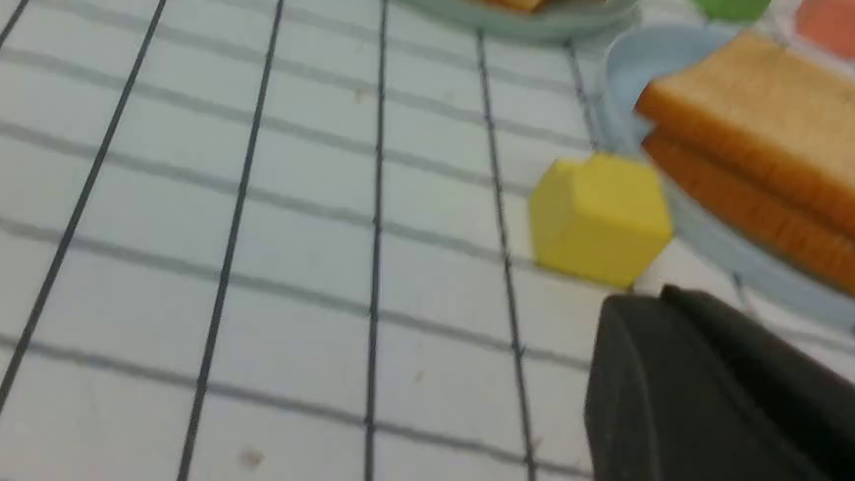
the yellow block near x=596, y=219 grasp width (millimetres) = 52
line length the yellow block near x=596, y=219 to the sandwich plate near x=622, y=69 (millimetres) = 154
